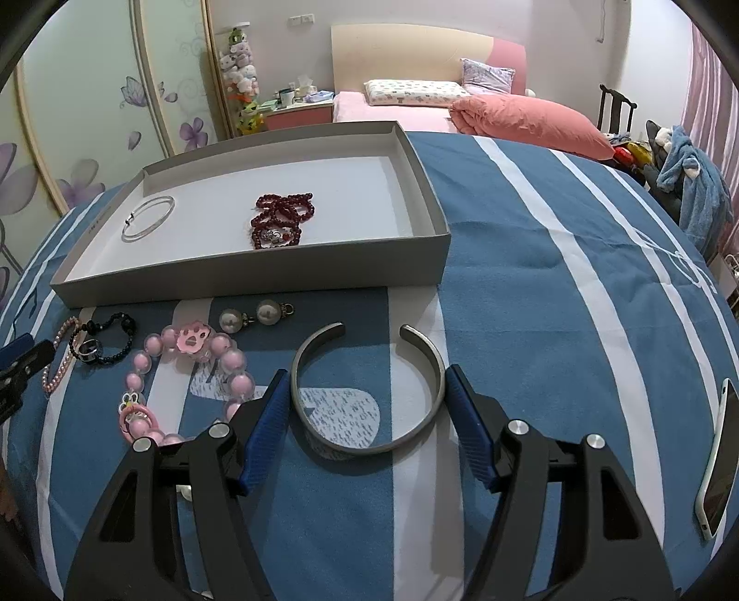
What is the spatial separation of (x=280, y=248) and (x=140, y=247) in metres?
0.184

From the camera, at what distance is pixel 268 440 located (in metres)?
0.083

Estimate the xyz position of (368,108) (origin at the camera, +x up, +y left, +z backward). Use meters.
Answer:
(1.081, 0.004, -1.354)

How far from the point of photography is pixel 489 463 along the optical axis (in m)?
0.064

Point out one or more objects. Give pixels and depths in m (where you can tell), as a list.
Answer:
- silver bangle (148,217)
- pink paw-charm bracelet (194,375)
- black bead bracelet (109,342)
- open metal cuff (365,398): 0.120 m

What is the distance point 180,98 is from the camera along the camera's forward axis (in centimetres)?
108.3

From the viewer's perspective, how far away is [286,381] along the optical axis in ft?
0.372

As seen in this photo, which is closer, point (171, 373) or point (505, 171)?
point (171, 373)

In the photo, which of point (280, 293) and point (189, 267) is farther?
point (280, 293)

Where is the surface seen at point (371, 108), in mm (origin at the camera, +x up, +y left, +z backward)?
(1080, -15, -1352)

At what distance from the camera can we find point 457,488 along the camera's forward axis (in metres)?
0.093

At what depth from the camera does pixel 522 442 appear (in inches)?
2.55

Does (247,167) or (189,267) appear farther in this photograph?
(247,167)

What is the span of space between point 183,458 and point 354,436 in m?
0.069

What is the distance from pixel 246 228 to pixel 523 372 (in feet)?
0.671

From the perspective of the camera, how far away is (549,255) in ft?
0.567

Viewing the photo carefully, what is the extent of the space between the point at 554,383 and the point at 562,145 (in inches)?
48.25

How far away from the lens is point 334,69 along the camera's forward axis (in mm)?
1511
